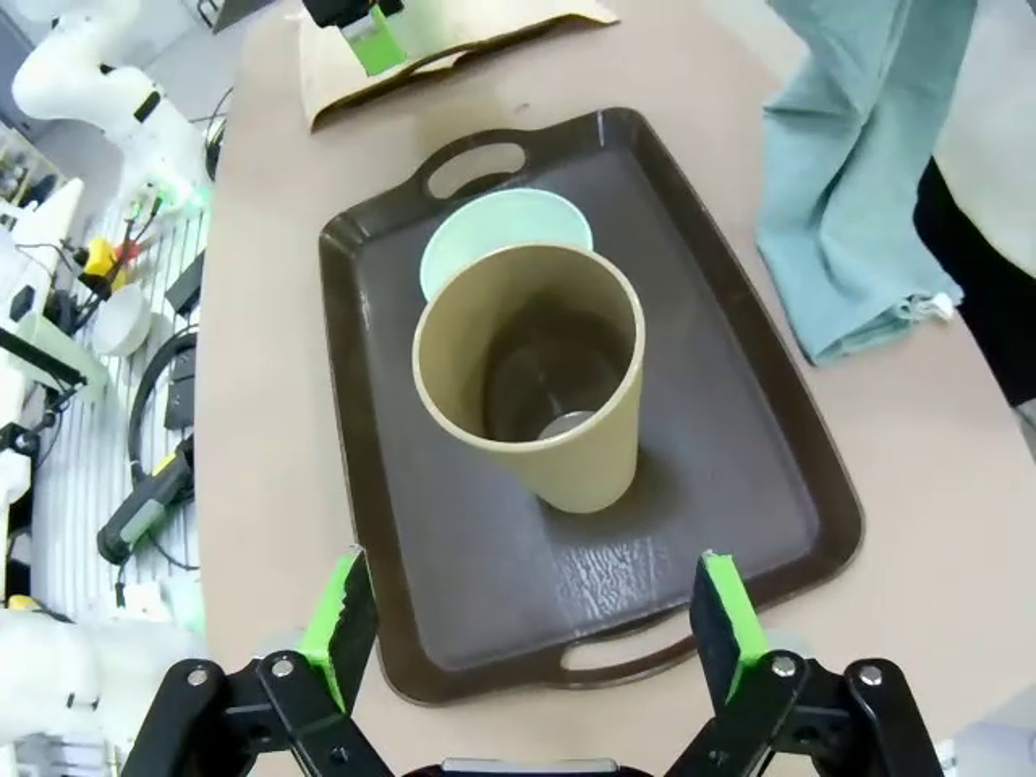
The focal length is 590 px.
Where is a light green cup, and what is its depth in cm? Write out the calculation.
Position in the image: (494, 222)
Opposite edges: (422, 258), (579, 210)
Size in pixels = √((579 − 422)² + (258 − 210)²) = 164 px
Real size ≈ 10.8 cm
Distance = focal length × real size / size in pixels = 590 × 10.8 / 164 = 38.9 cm
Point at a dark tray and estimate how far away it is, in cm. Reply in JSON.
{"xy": [491, 581], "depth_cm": 34.0}
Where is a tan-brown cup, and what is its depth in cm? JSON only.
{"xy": [530, 339], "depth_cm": 29.1}
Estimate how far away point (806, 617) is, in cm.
28.9
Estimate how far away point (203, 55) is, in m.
2.732
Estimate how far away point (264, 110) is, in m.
0.631
